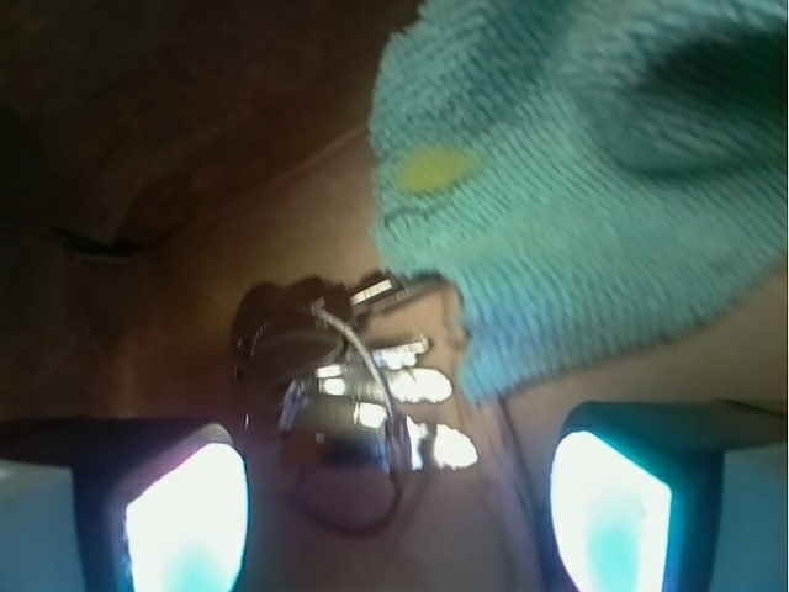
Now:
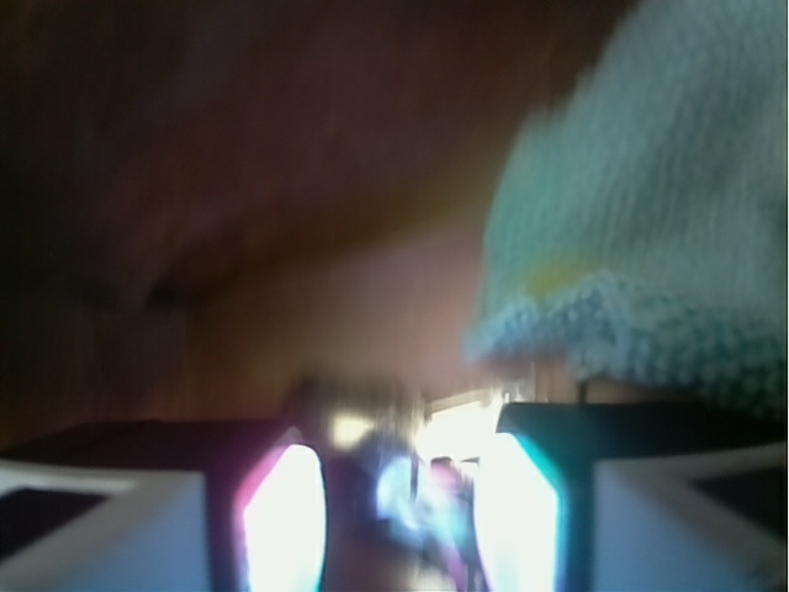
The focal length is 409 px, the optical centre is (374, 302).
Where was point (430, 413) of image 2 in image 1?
moved
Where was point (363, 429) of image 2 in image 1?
moved
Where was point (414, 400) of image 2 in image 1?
moved
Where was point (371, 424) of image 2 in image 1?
moved
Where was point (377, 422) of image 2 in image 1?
moved
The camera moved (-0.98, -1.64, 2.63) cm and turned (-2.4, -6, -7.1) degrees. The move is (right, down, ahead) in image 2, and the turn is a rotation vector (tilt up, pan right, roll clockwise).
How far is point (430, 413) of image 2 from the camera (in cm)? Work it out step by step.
Same point in image 1: it moved, so can't triangulate
Depth by eye ~ 6.9 cm
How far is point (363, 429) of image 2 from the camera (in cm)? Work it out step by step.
Same point in image 1: it moved, so can't triangulate
Depth by eye ~ 7.5 cm
